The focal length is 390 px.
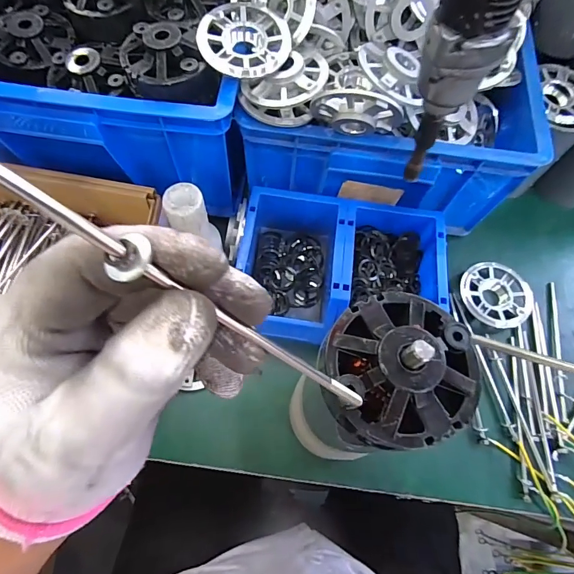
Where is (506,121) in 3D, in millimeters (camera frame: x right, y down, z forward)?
(242, -183, 428)

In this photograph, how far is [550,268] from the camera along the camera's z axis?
0.486 metres

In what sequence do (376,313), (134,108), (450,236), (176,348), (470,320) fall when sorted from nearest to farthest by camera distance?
(176,348) < (376,313) < (134,108) < (470,320) < (450,236)

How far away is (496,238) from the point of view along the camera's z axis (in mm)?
500

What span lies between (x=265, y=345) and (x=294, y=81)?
0.283 m

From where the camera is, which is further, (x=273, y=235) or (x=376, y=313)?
(x=273, y=235)

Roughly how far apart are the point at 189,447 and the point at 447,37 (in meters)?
0.381

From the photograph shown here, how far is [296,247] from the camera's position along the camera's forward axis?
1.563ft

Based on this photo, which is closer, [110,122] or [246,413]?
[110,122]

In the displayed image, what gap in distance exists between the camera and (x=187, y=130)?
1.168 ft

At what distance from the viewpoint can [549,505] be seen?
1.238ft

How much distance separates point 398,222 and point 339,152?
11.3 cm

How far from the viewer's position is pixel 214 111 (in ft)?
1.094

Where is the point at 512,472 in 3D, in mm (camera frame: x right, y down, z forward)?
(221, 182, 392)

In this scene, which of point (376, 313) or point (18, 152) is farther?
point (18, 152)

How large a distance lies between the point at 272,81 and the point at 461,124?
0.185m

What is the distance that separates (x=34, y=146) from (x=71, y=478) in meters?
0.451

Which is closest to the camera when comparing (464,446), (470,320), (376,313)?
(376,313)

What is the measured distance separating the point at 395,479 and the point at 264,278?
0.246 m

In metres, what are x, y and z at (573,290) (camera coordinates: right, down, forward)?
(0.346, 0.003, 0.476)

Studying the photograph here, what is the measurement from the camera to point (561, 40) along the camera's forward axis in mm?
451

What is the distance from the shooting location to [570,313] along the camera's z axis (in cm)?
46.0

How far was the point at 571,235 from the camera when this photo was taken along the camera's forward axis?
0.506m
